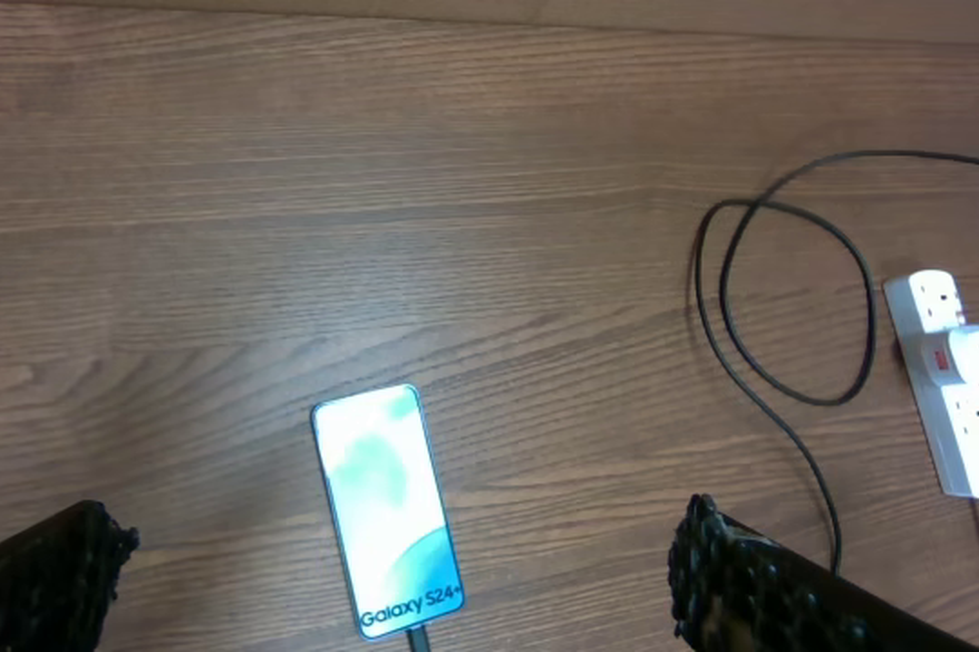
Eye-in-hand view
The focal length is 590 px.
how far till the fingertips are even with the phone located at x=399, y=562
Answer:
21cm
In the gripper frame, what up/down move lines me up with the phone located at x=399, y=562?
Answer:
down by 24cm
